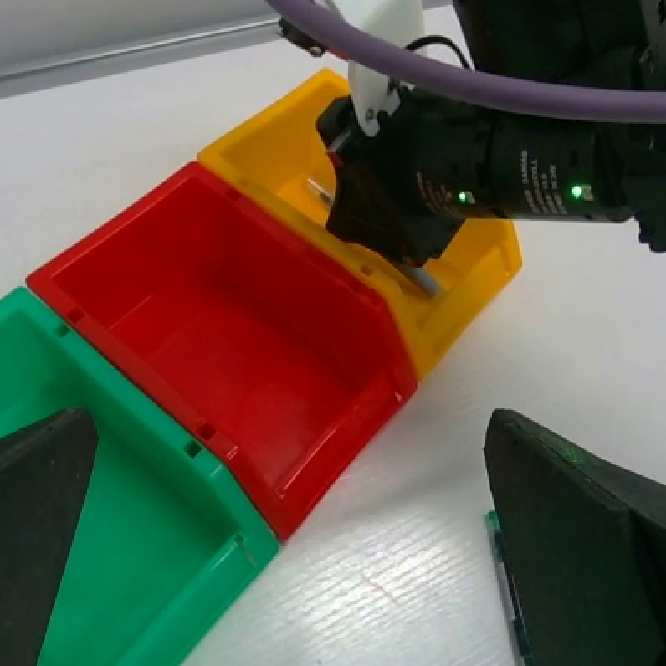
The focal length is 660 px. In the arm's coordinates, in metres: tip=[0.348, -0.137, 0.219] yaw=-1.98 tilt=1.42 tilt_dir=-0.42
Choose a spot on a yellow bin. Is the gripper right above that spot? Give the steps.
Yellow bin: at (271, 156)
Spot straight below the gripper: (257, 598)
Gap right in the picture: about -0.004 m
Gap up in the picture: about 0.262 m
Picture right, in the arm's axes = (cos(yaw), sin(yaw)) = (cos(-1.98), sin(-1.98)) = (-0.398, -0.917)
Picture up, in the arm's axes = (-sin(yaw), cos(yaw)) = (0.917, -0.398)
Move = gap right * picture right + gap up * picture up = -0.004 * (-0.398, -0.917) + 0.262 * (0.917, -0.398) = (0.242, -0.101) m
Goal = tip + move = (0.348, -0.137) + (0.242, -0.101) = (0.590, -0.238) m
Length of the move = sqrt(0.242^2 + (-0.101)^2) = 0.262 m
Lined up (within 0.02 m)? 0.262 >= 0.02, so no
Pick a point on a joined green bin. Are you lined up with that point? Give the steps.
Joined green bin: at (171, 541)
Spot straight below the gripper: (257, 598)
Gap right in the picture: about -0.046 m
Gap up in the picture: about 0.027 m
Picture right, in the arm's axes = (cos(yaw), sin(yaw)) = (cos(-1.98), sin(-1.98)) = (-0.398, -0.917)
Picture up, in the arm's axes = (-sin(yaw), cos(yaw)) = (0.917, -0.398)
Move = gap right * picture right + gap up * picture up = -0.046 * (-0.398, -0.917) + 0.027 * (0.917, -0.398) = (0.043, 0.031) m
Goal = tip + move = (0.348, -0.137) + (0.043, 0.031) = (0.391, -0.106) m
Length of the move = sqrt(0.043^2 + 0.031^2) = 0.053 m
Lined up (within 0.02 m)? 0.053 >= 0.02, so no
